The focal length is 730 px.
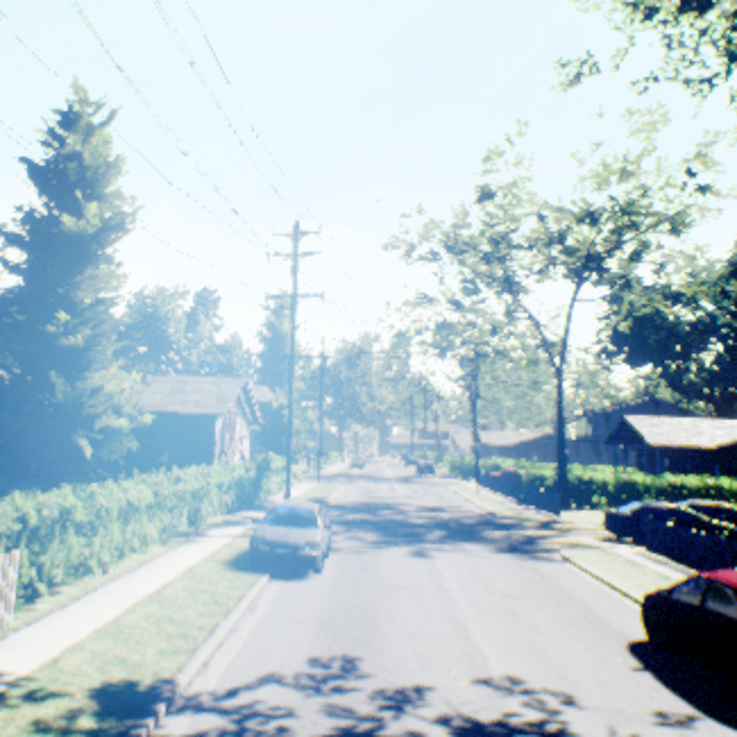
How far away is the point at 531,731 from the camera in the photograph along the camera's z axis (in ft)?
33.4

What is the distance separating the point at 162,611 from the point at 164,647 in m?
2.42

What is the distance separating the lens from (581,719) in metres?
10.8

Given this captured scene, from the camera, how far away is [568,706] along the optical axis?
11.3m

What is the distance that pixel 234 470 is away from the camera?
33.3m

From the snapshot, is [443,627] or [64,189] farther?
[64,189]

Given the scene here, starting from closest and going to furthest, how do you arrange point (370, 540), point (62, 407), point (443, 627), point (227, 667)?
point (227, 667) → point (443, 627) → point (370, 540) → point (62, 407)

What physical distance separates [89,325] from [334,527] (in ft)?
49.2

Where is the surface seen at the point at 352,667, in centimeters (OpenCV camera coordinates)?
(-40, 459, 1204)

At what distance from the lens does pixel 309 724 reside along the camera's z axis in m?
9.54

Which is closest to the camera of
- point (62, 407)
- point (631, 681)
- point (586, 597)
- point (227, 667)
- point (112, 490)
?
point (227, 667)

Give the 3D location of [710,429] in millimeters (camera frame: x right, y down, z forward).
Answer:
(25254, 4193, 62508)

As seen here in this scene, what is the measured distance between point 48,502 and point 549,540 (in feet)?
72.0

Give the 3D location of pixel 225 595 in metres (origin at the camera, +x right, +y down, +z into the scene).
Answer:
(-3.20, 4.80, 15.87)

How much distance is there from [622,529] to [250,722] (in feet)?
86.5

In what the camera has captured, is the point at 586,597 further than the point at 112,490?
Yes

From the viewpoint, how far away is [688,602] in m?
14.0

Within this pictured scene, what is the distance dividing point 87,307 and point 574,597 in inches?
909

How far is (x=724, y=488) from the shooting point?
52096mm

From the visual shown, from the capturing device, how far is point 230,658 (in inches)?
468

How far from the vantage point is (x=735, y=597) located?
42.0 ft

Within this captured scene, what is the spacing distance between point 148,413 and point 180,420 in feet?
8.27

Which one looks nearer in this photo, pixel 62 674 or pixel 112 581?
pixel 62 674
